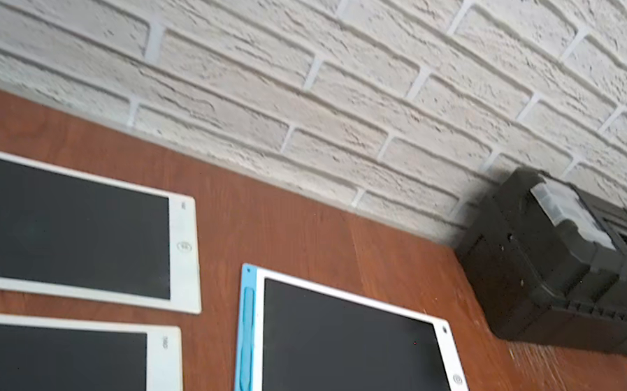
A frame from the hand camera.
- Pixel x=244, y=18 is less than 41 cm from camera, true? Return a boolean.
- false
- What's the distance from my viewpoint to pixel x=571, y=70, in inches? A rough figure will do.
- About 25 in from the camera.
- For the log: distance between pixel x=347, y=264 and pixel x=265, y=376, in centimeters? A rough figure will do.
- Straight line: 20 cm.
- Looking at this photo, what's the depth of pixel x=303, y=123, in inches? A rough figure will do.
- Around 26 in.
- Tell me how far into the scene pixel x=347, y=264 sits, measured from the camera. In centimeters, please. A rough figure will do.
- Estimated at 59 cm.
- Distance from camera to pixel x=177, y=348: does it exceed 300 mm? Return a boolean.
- true
